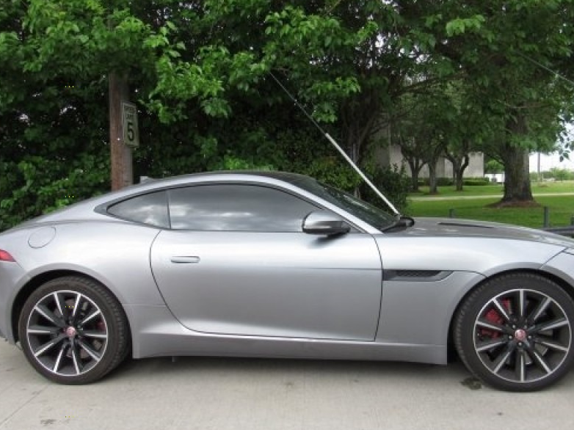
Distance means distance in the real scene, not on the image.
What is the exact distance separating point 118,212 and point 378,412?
2306mm

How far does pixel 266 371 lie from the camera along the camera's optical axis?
4.31 metres

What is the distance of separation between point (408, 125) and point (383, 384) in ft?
67.6

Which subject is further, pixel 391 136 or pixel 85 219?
pixel 391 136

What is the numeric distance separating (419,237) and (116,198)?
2.22m

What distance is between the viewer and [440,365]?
4.10 metres

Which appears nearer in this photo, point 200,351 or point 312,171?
point 200,351

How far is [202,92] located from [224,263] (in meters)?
3.82

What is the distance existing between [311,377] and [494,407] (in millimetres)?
1237

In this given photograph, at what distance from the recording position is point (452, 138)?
886 cm

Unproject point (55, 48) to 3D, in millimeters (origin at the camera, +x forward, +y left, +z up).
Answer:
(6968, 2700, 1947)

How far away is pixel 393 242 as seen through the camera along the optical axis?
3.90 m

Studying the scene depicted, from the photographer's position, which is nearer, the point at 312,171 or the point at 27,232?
the point at 27,232

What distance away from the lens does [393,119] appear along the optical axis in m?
10.7

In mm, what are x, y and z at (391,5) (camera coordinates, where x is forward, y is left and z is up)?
(7628, -1345, 2693)

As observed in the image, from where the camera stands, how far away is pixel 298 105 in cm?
844

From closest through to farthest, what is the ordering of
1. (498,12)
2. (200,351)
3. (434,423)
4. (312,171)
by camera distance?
(434,423) < (200,351) < (498,12) < (312,171)

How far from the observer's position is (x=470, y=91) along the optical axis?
859cm

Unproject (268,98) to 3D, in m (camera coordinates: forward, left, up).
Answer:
(8.79, 0.28, 1.72)

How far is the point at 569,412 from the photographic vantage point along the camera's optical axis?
351 cm

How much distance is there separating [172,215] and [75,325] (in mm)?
1008

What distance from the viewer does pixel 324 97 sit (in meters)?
7.94

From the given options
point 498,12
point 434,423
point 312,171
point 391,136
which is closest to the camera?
point 434,423
